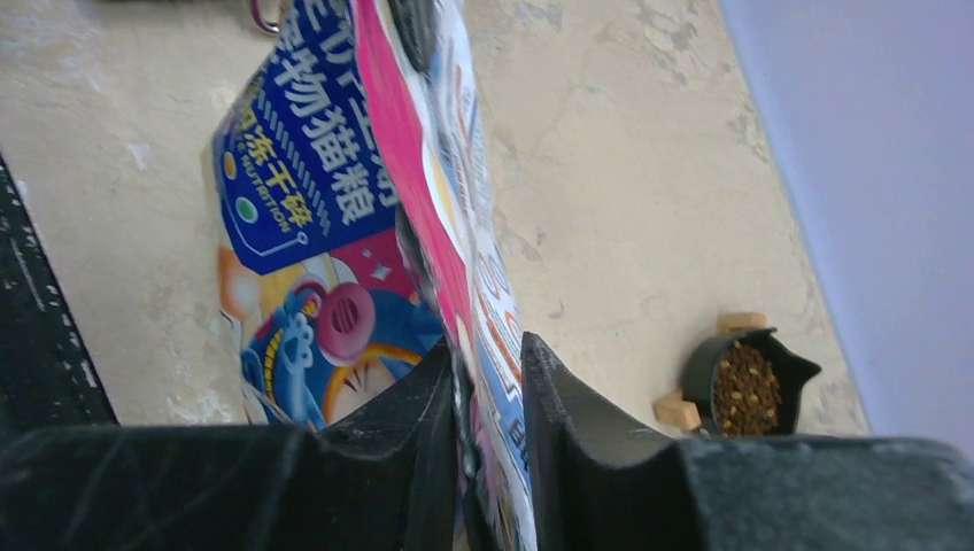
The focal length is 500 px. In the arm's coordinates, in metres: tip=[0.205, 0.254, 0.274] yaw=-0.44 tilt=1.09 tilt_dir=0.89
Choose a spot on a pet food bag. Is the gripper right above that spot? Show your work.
Pet food bag: at (346, 146)
Spot straight below the gripper: (354, 385)
Offset right in the image ~ -0.042 m
Offset up in the image ~ 0.077 m
Image right, in the arm's axes = (cos(yaw), sin(yaw)) = (cos(-0.44), sin(-0.44)) = (0.905, -0.426)
Image up, in the arm's axes = (-sin(yaw), cos(yaw)) = (0.426, 0.905)
Move = offset right * image right + offset up * image up = -0.042 * (0.905, -0.426) + 0.077 * (0.426, 0.905) = (-0.005, 0.088) m
Target = tip + move = (0.205, 0.254) + (-0.005, 0.088) = (0.200, 0.342) m
Distance to move = sqrt((-0.005)**2 + 0.088**2) = 0.088 m
Lined up (within 0.02 m)? 0.088 >= 0.02, so no
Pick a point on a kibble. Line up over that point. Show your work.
Kibble: at (746, 418)
Spot straight below the gripper: (354, 385)
Offset right in the image ~ 0.374 m
Offset up in the image ~ -0.031 m
Image right, in the arm's axes = (cos(yaw), sin(yaw)) = (cos(-0.44), sin(-0.44)) = (0.905, -0.426)
Image up, in the arm's axes = (-sin(yaw), cos(yaw)) = (0.426, 0.905)
Move = offset right * image right + offset up * image up = 0.374 * (0.905, -0.426) + (-0.031) * (0.426, 0.905) = (0.325, -0.187) m
Target = tip + move = (0.205, 0.254) + (0.325, -0.187) = (0.530, 0.067) m
Distance to move = sqrt(0.325**2 + (-0.187)**2) = 0.375 m
Already lined up (within 0.02 m)? 0.375 >= 0.02, so no
